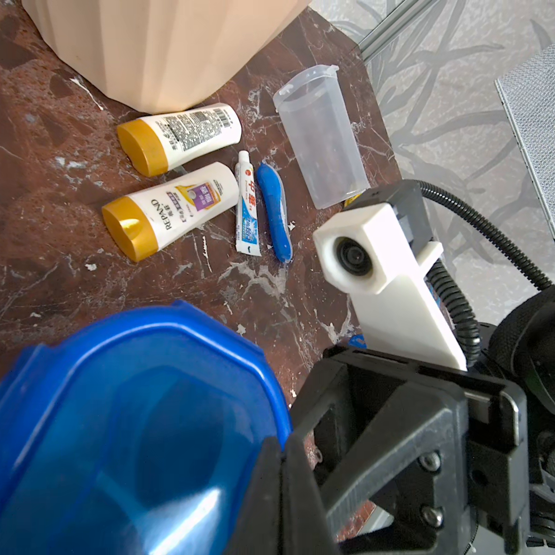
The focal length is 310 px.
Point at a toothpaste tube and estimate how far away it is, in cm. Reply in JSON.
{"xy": [247, 209], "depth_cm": 31.1}
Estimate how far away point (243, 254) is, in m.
0.309
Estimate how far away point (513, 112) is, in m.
0.559
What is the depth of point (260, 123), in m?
0.385
